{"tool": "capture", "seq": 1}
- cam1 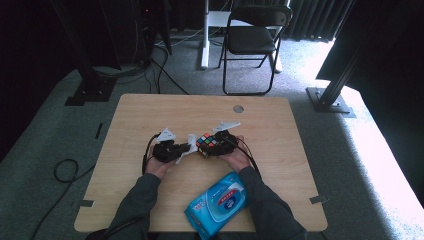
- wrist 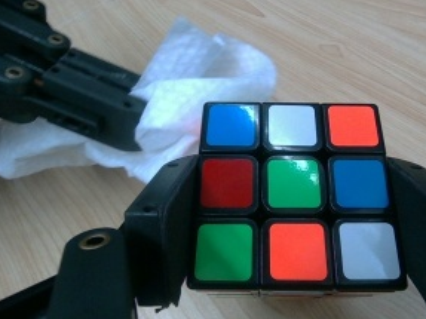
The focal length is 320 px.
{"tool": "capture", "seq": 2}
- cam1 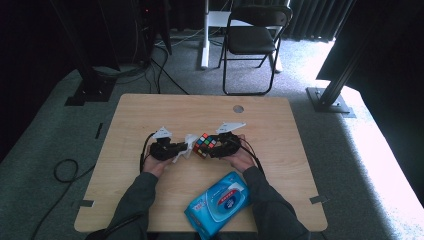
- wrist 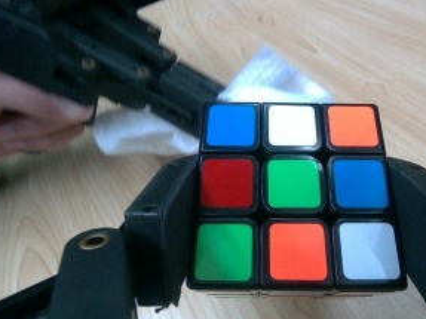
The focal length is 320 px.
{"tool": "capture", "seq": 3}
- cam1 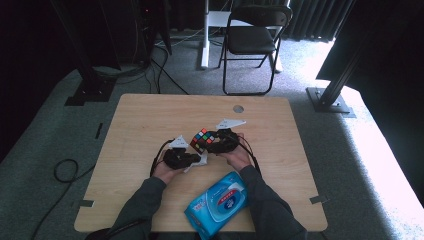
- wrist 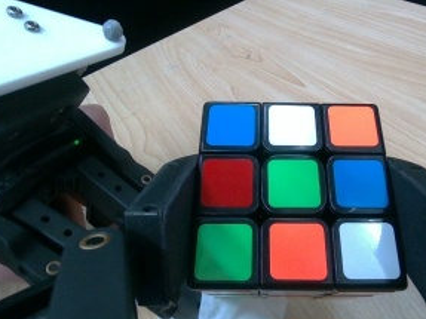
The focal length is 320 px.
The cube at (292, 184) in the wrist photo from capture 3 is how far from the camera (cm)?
~8.1cm
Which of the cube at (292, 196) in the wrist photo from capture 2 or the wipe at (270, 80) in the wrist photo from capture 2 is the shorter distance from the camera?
the cube
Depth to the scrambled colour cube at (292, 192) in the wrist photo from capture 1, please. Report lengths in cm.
~8.0cm
